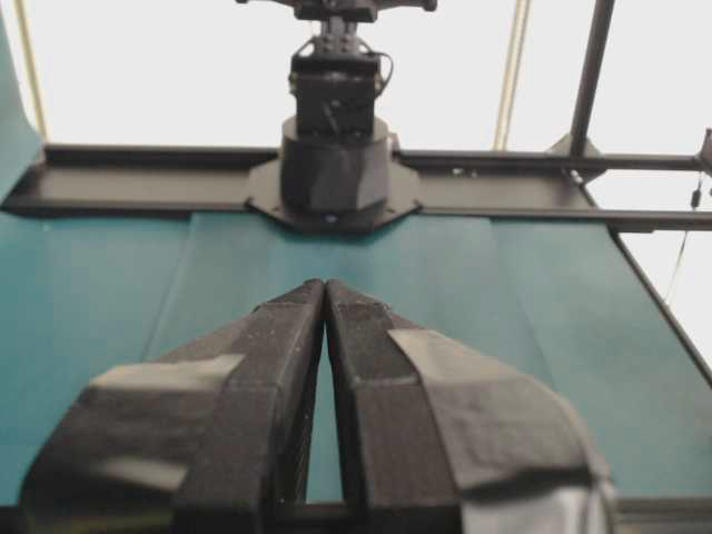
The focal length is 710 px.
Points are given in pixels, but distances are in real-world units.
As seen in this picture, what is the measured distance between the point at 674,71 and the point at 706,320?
65.1 centimetres

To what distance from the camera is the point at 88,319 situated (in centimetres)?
59.7

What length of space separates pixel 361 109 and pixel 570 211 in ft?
0.852

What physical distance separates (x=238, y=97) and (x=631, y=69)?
687 mm

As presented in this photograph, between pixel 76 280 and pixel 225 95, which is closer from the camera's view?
pixel 76 280

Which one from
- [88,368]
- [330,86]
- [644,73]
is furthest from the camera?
[644,73]

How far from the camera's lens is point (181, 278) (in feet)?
2.143

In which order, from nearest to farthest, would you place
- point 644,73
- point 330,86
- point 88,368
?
point 88,368, point 330,86, point 644,73

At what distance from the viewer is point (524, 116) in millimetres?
1291

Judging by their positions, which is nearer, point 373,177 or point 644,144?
point 373,177

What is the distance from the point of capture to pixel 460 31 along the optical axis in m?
1.245

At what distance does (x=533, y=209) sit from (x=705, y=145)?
1.006ft

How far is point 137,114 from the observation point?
136.7 cm

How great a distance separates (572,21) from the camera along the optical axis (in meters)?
1.200

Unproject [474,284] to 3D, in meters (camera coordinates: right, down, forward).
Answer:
(0.122, 0.020, 0.655)

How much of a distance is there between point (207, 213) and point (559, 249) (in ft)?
1.215

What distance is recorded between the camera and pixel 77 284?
0.644 m

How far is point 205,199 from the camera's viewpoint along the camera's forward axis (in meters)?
0.796

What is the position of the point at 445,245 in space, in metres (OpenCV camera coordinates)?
(0.104, -0.018, 0.717)

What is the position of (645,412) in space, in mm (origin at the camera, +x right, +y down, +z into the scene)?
(220, 109, 513)

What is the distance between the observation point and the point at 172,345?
569 millimetres

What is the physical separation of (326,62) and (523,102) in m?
0.711
